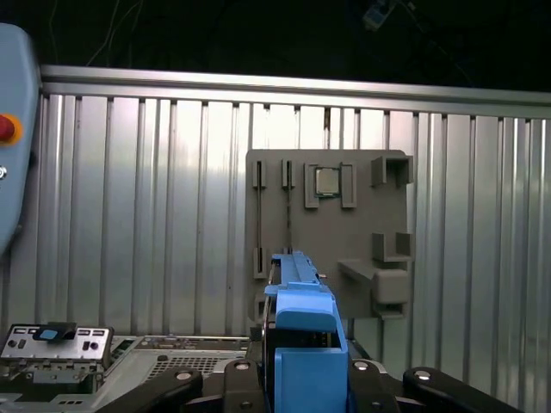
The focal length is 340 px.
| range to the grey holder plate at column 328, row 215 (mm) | 434 |
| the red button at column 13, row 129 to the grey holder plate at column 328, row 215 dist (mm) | 382 |
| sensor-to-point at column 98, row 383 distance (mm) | 301 |
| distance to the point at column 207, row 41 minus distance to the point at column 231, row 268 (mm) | 822 |
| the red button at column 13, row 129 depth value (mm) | 383 |
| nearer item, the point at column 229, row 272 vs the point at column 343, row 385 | point at column 343, row 385 |
